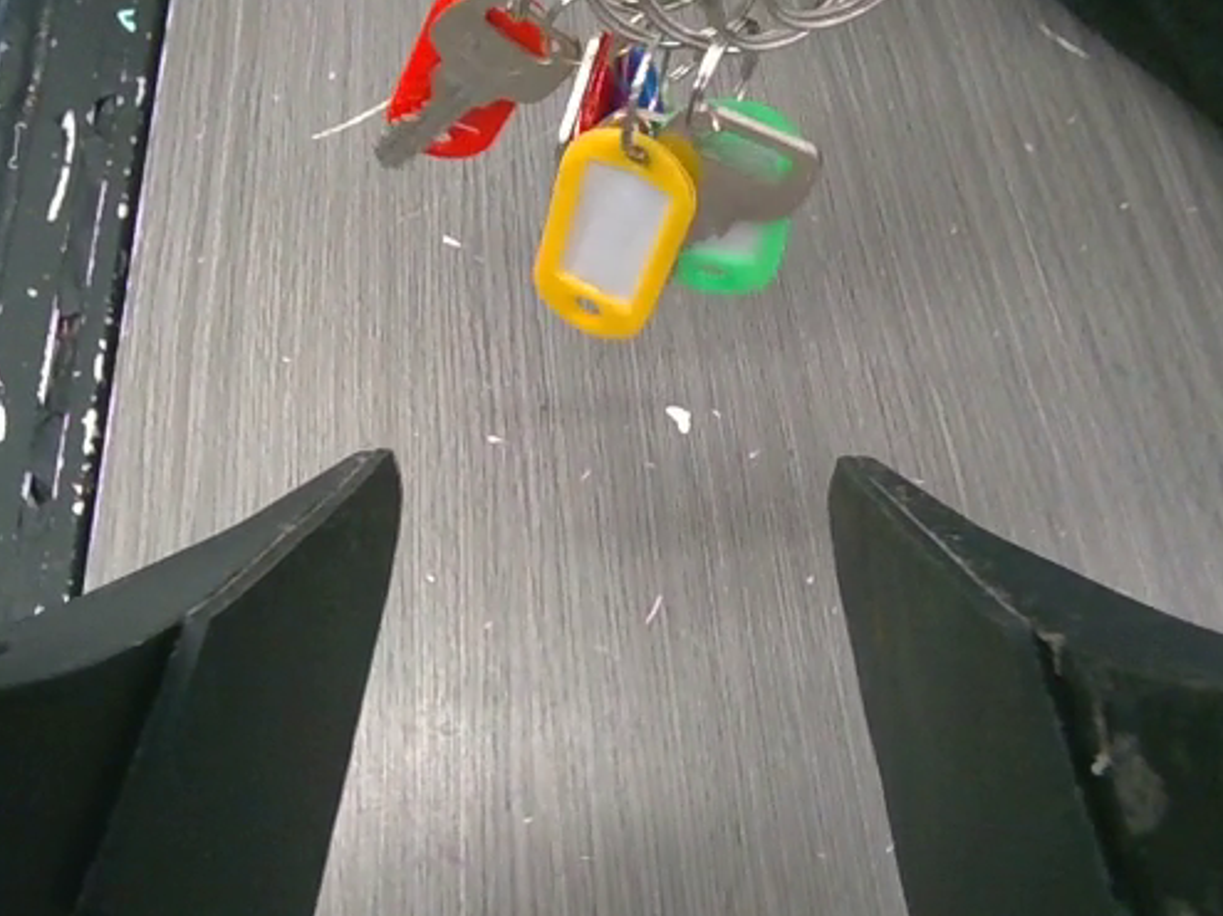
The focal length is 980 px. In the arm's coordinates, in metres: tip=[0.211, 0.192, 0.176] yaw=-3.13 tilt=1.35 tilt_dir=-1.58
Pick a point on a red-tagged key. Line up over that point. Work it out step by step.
Red-tagged key: pixel (481, 125)
Going straight down, the gripper lands at: (570, 665)
Gap right in the picture ≈ -0.025 m
Gap up in the picture ≈ 0.076 m
Picture right, in the arm's axes = (cos(yaw), sin(yaw)) = (cos(-3.13), sin(-3.13)) = (-1.000, -0.012)
Picture up, in the arm's axes = (-sin(yaw), cos(yaw)) = (0.012, -1.000)
Move = gap right × picture right + gap up × picture up = -0.025 × (-1.000, -0.012) + 0.076 × (0.012, -1.000) = (0.026, -0.076) m
Target = tip + move = (0.211, 0.192) + (0.026, -0.076) = (0.237, 0.116) m
Distance to move = √(0.026² + (-0.076)²) = 0.080 m
Lined up already (within 0.02 m)? 0.080 ≥ 0.02, so no
